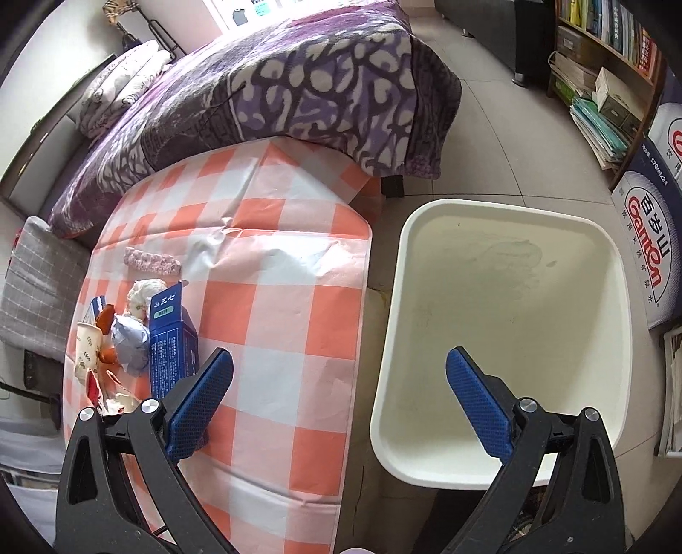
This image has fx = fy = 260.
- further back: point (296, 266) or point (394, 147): Point (394, 147)
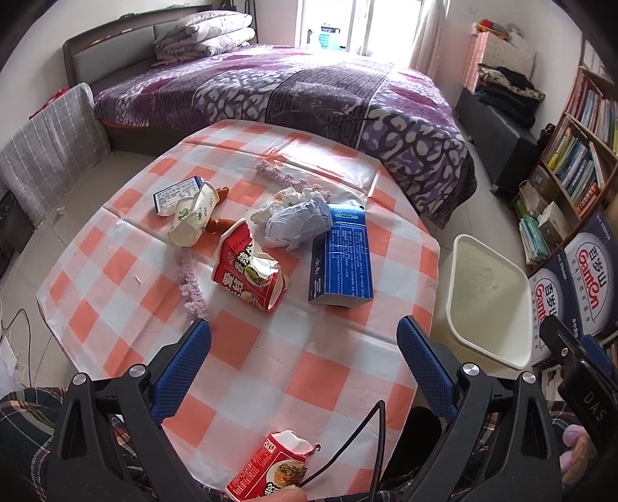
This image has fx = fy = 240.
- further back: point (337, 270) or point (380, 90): Point (380, 90)
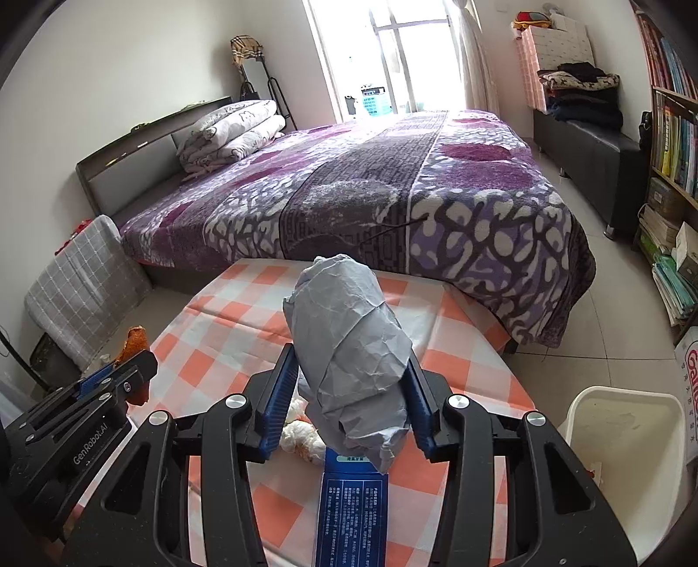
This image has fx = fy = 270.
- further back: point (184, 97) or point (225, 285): Point (184, 97)
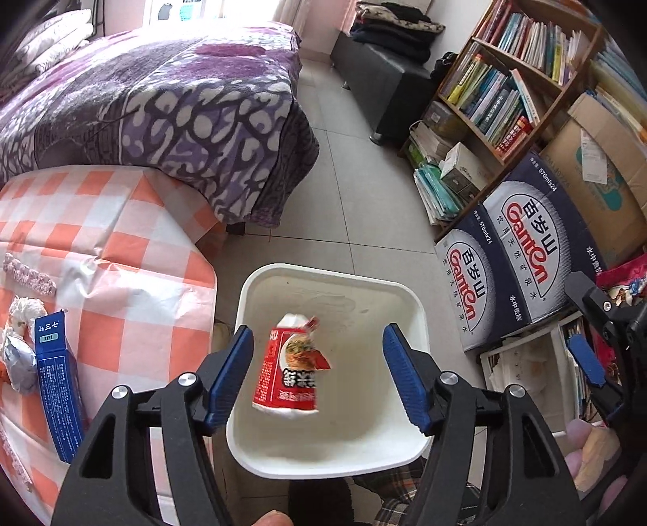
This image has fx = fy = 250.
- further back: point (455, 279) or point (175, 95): Point (455, 279)
